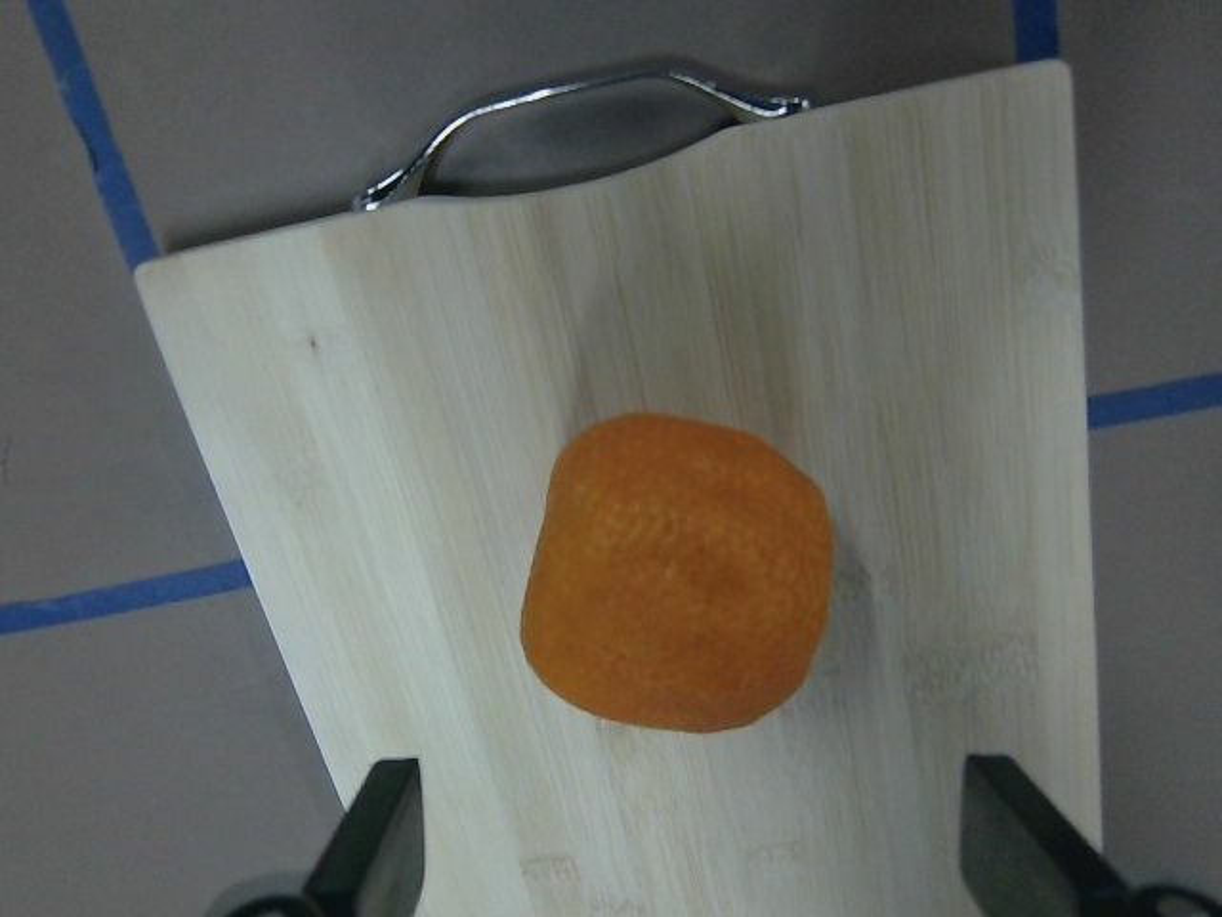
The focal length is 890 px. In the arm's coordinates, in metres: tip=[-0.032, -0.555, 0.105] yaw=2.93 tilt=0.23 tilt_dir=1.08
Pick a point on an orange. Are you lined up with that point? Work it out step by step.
Orange: pixel (680, 583)
Spot straight below the gripper: (684, 691)
Error right in the picture ≈ -0.001 m
Error up in the picture ≈ 0.023 m
Picture right, in the arm's axes = (cos(yaw), sin(yaw)) = (cos(2.93), sin(2.93)) = (-0.978, 0.210)
Picture up, in the arm's axes = (-sin(yaw), cos(yaw)) = (-0.210, -0.978)
Move = error right × picture right + error up × picture up = -0.001 × (-0.978, 0.210) + 0.023 × (-0.210, -0.978) = (-0.004, -0.023) m
Goal = tip + move = (-0.032, -0.555) + (-0.004, -0.023) = (-0.036, -0.578) m
Distance to move = √((-0.004)² + (-0.023)²) = 0.023 m
Lined up (within 0.02 m)? 0.023 ≥ 0.02, so no
